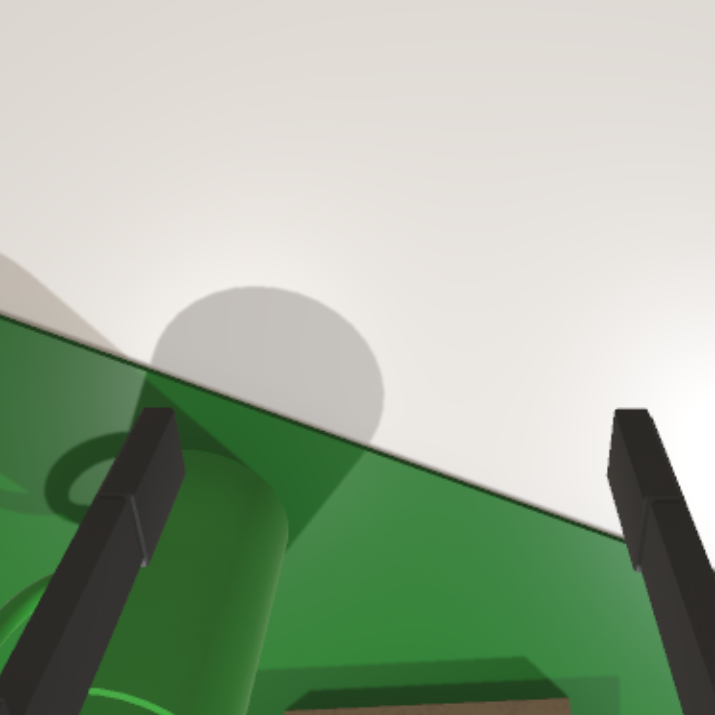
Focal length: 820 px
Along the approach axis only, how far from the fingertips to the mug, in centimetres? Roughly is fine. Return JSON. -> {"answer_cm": 3}
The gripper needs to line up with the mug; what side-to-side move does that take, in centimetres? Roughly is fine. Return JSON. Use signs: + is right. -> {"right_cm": -7}
